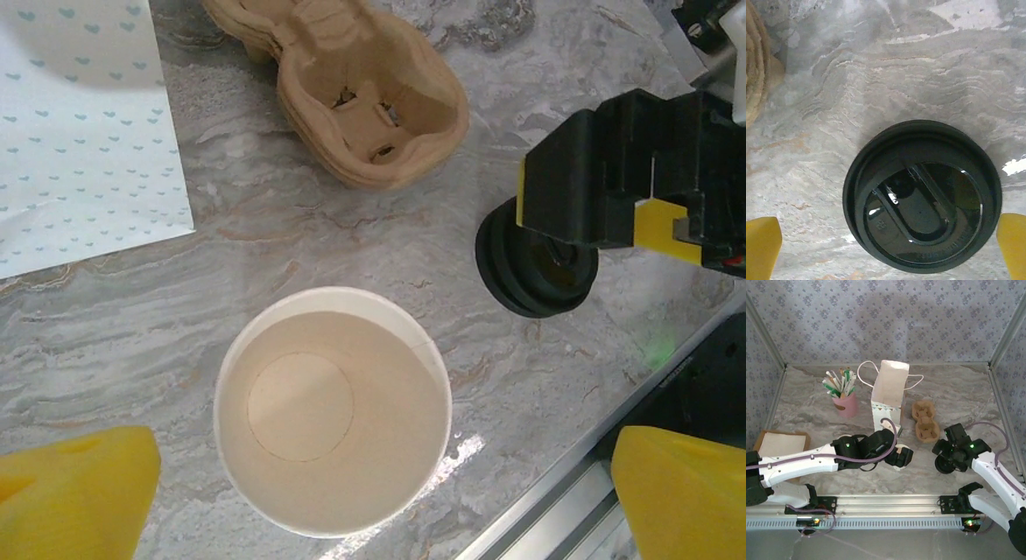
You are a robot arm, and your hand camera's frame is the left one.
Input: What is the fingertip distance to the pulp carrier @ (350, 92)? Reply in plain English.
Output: The Euclidean distance from the gripper fingertips to the pulp carrier @ (350, 92) is 27.5 centimeters.
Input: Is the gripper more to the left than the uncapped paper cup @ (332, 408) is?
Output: No.
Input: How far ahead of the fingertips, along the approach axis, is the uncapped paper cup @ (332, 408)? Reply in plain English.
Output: The forward offset of the uncapped paper cup @ (332, 408) from the gripper's fingertips along the gripper's axis is 14.0 centimeters.
